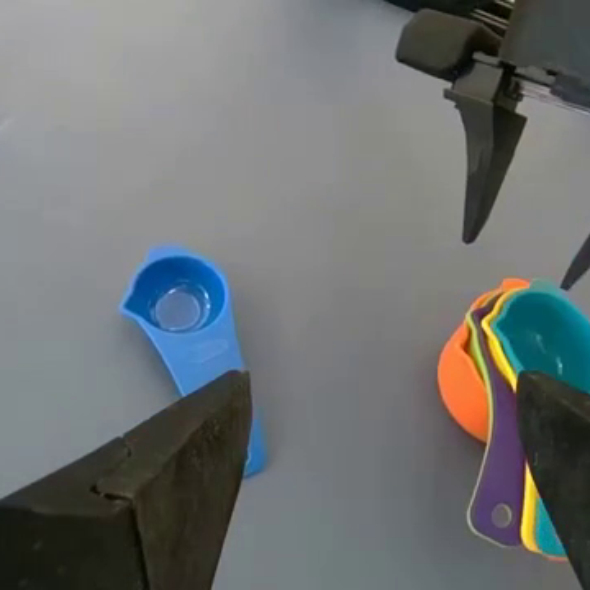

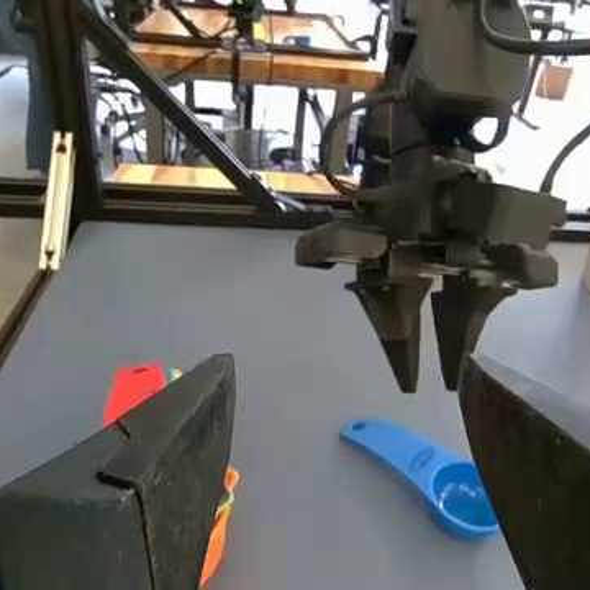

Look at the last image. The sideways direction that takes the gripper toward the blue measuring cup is right.
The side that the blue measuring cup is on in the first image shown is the left.
